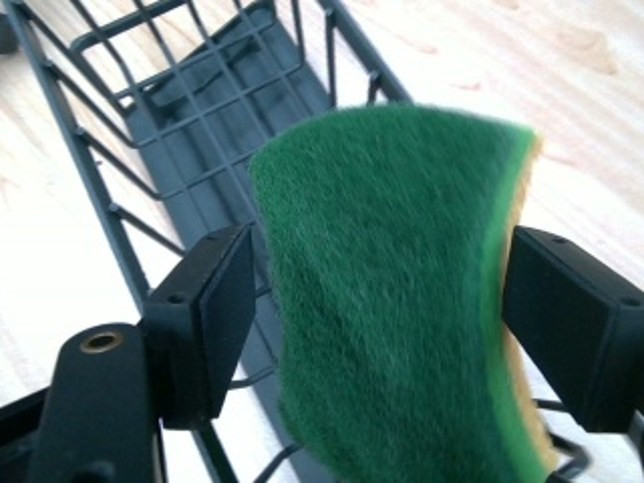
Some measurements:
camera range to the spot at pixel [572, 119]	22.8 centimetres
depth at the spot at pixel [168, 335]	6.9 centimetres
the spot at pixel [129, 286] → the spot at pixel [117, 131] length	14.6 centimetres
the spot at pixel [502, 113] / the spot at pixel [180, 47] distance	18.5 centimetres
